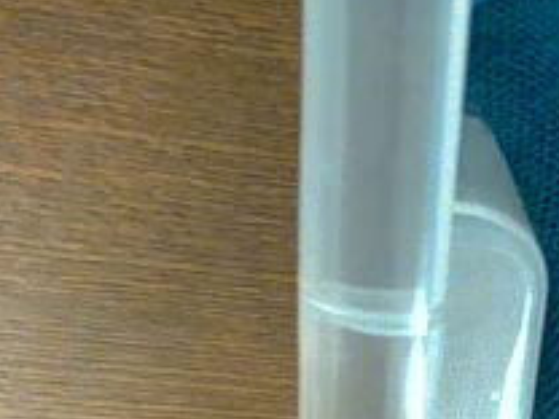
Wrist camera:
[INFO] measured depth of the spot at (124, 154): 19.9 cm
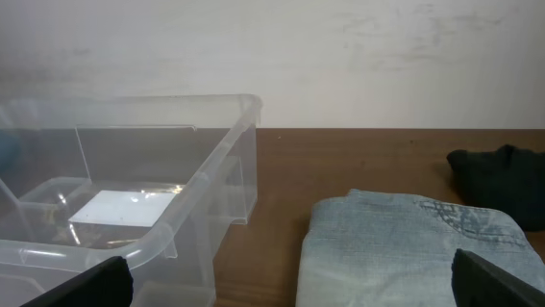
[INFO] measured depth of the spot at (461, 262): 8.8 cm
